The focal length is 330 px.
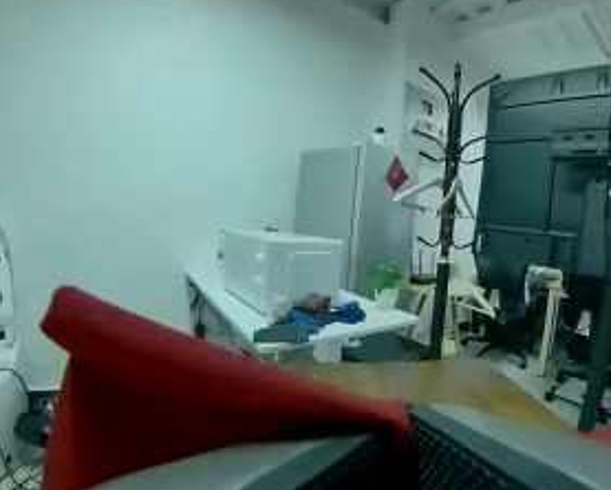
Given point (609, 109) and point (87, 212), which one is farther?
point (87, 212)

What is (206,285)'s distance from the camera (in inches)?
57.52

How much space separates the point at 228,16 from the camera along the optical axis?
67.04 inches

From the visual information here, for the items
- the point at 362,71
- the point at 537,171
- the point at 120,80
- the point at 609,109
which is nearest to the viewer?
the point at 609,109

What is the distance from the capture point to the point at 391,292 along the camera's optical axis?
1.19 meters

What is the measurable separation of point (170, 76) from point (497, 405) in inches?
76.47

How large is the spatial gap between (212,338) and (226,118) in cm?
121.6

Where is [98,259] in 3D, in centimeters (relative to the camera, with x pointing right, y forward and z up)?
(-102.1, 157.7, -6.7)

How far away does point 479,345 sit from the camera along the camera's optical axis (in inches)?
99.07

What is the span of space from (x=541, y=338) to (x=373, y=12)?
2888 millimetres

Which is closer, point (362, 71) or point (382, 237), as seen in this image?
point (382, 237)

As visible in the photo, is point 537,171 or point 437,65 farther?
point 437,65

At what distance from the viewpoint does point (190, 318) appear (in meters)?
1.83

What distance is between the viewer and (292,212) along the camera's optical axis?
2.04 meters

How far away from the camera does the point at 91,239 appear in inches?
61.15

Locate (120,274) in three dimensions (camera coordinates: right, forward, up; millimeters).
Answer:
(-934, 1635, -144)

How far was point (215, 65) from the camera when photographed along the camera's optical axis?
5.639 feet

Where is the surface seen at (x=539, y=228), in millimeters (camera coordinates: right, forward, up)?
(725, 866, 55)

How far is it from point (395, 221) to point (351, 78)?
3.661 ft

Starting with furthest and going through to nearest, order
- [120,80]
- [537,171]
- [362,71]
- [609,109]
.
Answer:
[362,71] → [120,80] → [537,171] → [609,109]

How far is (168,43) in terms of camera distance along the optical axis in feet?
5.21

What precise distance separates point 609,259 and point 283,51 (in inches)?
78.00

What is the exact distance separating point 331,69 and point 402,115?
567 mm
